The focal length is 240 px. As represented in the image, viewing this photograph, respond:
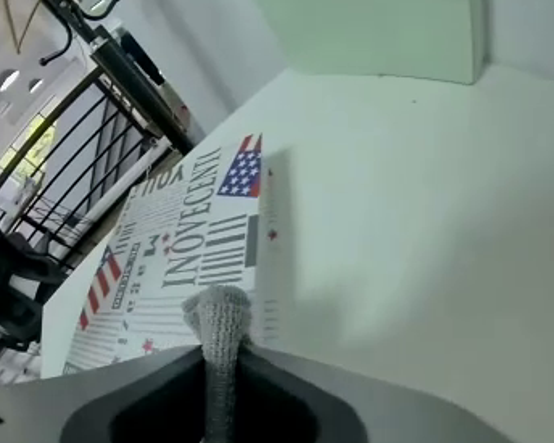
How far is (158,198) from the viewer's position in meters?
0.21

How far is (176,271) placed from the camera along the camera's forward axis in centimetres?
15.1

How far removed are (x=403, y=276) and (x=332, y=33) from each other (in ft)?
0.85

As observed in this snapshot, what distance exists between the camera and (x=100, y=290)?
0.563 ft

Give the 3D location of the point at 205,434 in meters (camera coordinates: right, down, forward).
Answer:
(-0.026, 0.090, 0.080)

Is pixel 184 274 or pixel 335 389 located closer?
pixel 335 389

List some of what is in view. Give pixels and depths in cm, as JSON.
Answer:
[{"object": "grey knitted cloth", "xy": [208, 422], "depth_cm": 8.0}]

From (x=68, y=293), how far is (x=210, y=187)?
0.26m

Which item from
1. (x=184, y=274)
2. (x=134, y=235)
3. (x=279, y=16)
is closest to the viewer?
(x=184, y=274)

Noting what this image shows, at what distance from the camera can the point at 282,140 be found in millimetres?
246

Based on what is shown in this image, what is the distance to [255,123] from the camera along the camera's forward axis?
0.29 metres

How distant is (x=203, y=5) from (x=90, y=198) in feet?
8.69

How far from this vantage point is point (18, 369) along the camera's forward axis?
120.8 centimetres

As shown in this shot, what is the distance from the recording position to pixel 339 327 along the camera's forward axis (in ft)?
0.42

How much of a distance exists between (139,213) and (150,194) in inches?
0.95

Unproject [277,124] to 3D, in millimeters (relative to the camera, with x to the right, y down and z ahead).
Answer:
(3, -107, 267)

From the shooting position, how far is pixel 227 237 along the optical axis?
0.15m

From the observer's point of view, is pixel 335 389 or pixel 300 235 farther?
pixel 300 235
